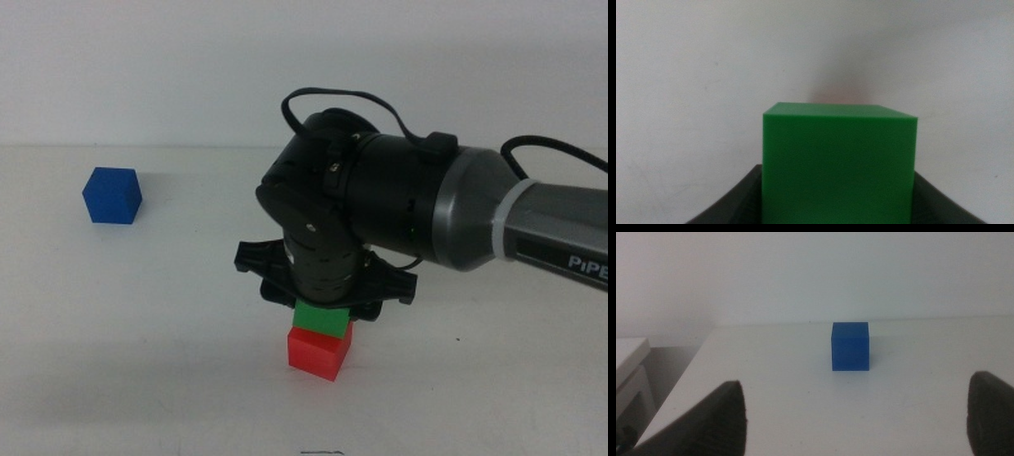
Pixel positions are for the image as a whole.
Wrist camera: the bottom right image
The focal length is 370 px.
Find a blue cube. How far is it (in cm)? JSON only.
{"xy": [850, 345], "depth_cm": 48.7}
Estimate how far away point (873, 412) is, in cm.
42.6
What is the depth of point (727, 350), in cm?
57.6
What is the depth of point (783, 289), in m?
0.62
